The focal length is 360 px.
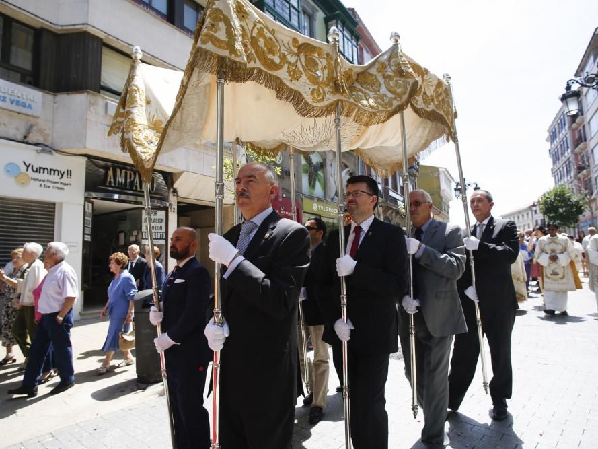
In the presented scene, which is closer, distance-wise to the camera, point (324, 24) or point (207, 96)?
point (207, 96)

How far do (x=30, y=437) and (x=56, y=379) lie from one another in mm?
2108

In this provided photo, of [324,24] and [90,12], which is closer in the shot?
[90,12]

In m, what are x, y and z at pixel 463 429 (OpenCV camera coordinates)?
(1.54, 1.91, 3.46)

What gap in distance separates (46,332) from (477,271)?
5507mm

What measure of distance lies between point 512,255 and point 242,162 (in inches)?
346

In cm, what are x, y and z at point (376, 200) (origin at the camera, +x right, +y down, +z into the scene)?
(65, -20, 310)

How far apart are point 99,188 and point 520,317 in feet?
38.9

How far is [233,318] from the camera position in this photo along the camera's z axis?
85.1 inches

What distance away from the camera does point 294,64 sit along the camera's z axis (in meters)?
2.87

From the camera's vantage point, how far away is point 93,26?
995 centimetres

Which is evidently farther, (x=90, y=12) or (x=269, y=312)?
(x=90, y=12)

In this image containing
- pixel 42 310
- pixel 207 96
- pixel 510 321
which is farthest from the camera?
pixel 42 310

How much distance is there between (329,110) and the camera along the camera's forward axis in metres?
3.18

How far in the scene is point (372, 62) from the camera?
3.42 meters

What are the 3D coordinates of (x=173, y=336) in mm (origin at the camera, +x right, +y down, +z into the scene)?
(-1026, 909, 2940)

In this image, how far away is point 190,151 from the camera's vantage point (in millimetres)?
12426

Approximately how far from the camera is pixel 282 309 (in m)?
1.98

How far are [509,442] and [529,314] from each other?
759cm

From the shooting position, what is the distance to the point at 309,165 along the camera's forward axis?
19.7 m

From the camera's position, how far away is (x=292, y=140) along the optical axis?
4570 millimetres

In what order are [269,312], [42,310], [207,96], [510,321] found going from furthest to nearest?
[42,310] → [510,321] → [207,96] → [269,312]

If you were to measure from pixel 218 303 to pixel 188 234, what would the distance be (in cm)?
152
